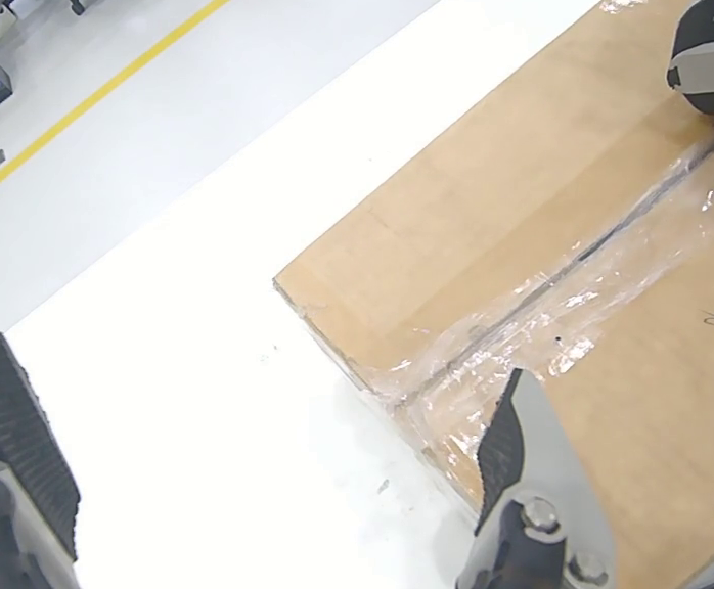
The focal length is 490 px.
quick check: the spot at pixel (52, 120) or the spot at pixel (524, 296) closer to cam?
The spot at pixel (524, 296)
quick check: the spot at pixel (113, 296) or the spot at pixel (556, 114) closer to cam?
The spot at pixel (556, 114)
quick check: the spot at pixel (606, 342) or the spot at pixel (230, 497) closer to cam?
The spot at pixel (606, 342)
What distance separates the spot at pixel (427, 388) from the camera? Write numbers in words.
Twenty-five centimetres
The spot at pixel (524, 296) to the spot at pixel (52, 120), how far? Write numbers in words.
Two hundred forty-two centimetres
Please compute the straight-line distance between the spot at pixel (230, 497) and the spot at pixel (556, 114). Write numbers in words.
Thirty-seven centimetres
